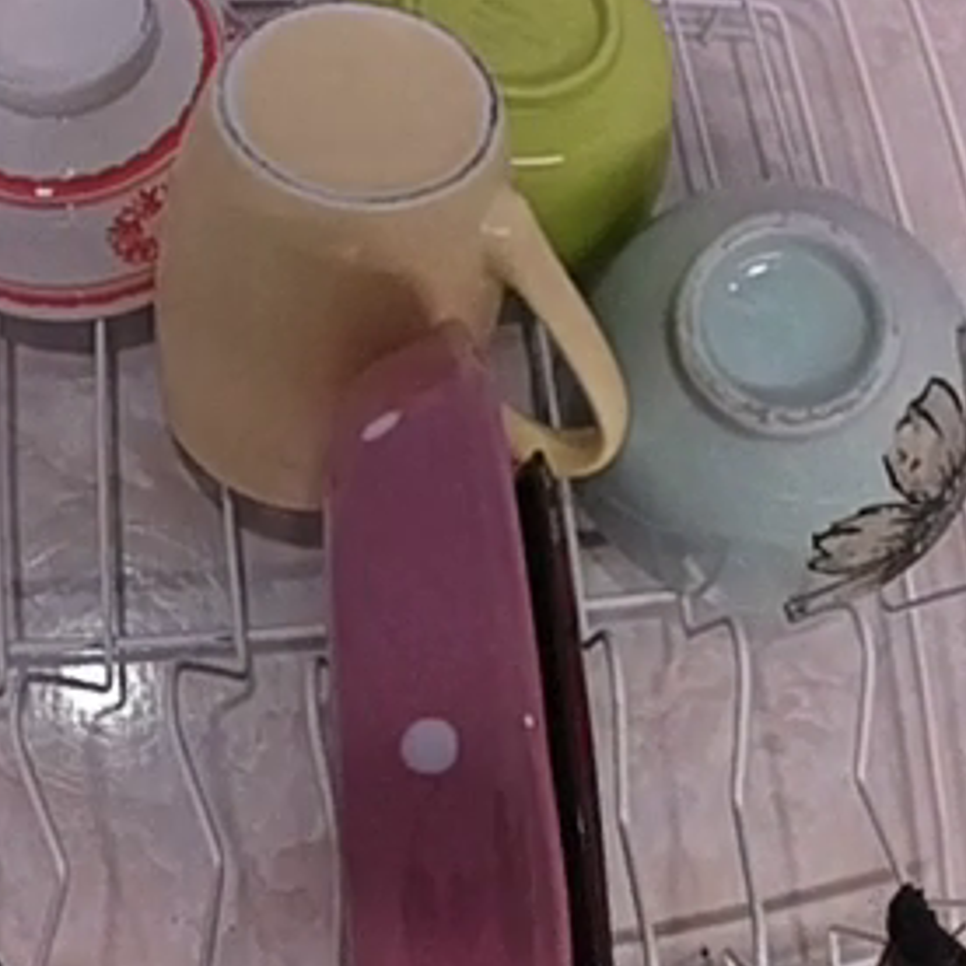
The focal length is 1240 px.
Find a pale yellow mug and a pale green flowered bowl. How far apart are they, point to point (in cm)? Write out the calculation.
Pale yellow mug: at (344, 211), depth ≈ 22.3 cm
Pale green flowered bowl: at (796, 348), depth ≈ 27.1 cm
Gap across the image ≈ 10.1 cm
Depth gap = 27.1 − 22.3 = 4.8 cm
Distance = √(gap across the image² + depth gap²) = √(10.1² + 4.8²) = 11.2 cm
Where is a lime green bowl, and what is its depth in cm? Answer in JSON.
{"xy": [540, 1], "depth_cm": 31.7}
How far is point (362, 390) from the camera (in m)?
0.188
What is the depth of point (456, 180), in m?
0.228
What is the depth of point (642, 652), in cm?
34.2
